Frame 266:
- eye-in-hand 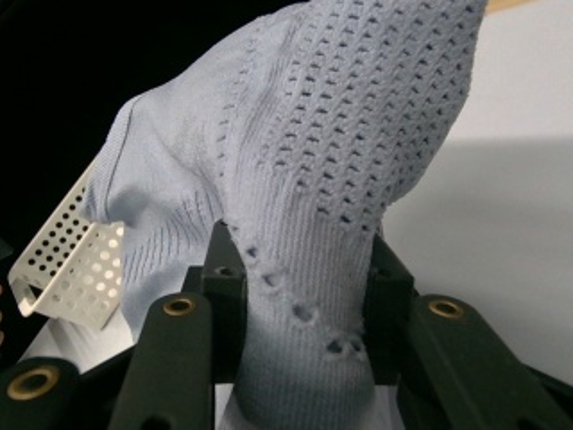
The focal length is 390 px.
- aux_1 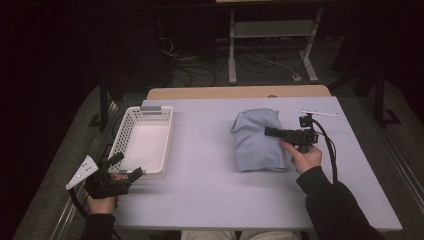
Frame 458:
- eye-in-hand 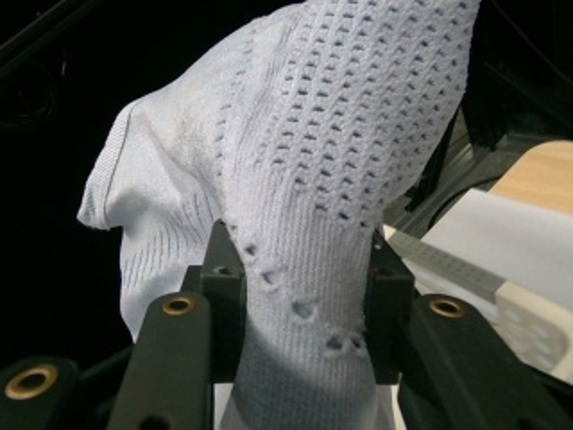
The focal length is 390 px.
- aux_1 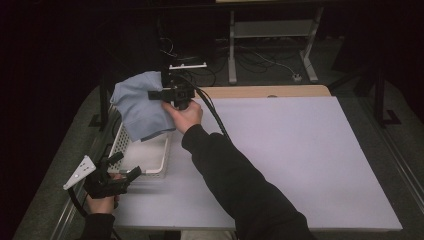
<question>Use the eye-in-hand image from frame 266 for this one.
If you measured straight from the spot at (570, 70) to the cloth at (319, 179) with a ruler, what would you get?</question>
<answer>Around 23.4 cm.</answer>
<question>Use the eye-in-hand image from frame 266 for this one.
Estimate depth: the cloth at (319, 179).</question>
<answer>7.7 cm or so.</answer>
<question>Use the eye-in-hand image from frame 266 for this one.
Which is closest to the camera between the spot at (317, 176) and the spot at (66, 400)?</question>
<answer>The spot at (66, 400) is closer.</answer>
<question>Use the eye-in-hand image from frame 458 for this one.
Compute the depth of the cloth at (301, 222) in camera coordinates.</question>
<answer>8.2 cm, roughly.</answer>
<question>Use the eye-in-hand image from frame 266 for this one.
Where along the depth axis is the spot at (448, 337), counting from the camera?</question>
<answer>6.4 cm from the camera.</answer>
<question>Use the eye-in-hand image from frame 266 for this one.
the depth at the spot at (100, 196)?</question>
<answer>15.4 cm from the camera.</answer>
